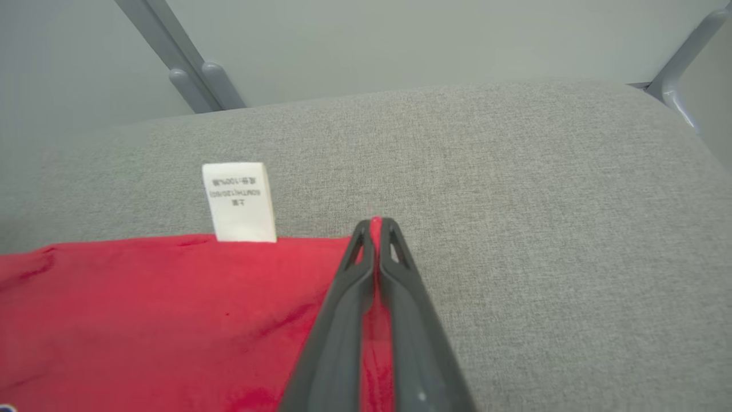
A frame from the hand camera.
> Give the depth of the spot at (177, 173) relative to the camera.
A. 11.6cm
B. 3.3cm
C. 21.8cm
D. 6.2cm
C. 21.8cm
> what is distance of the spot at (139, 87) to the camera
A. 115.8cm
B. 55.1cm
B. 55.1cm
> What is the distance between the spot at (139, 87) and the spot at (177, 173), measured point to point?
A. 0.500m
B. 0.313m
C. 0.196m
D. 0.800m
A. 0.500m
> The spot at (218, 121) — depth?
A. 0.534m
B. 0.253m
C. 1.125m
B. 0.253m
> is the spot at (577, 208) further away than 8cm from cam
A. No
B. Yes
B. Yes
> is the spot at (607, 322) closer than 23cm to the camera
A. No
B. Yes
B. Yes
